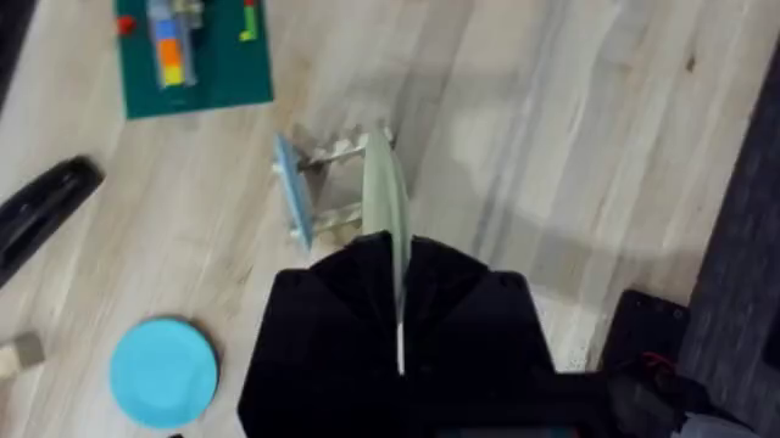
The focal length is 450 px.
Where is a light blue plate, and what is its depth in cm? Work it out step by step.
Position in the image: (163, 360)
Opposite edges: (110, 373), (217, 373)
Size in the image = 217 − 110 = 107 px
Physical size ≈ 11.6 cm
Depth = focal length × physical size ÷ size in the image = 450 × 11.6 ÷ 107 = 48.8 cm
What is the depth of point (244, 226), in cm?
47.7
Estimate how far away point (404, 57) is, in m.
0.473
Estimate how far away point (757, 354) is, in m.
1.263
